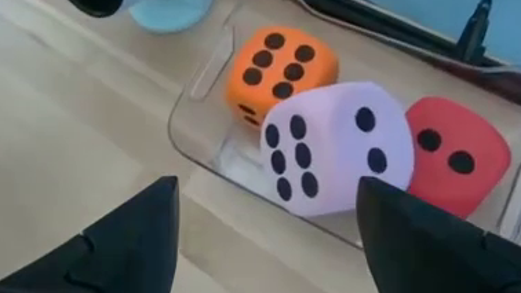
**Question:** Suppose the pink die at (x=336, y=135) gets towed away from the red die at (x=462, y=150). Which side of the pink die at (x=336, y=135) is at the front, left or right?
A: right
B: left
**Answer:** B

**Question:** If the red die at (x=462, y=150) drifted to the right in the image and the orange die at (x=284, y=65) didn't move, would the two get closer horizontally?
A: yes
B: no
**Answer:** B

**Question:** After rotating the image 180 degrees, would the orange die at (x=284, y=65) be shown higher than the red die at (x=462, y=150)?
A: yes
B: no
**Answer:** B

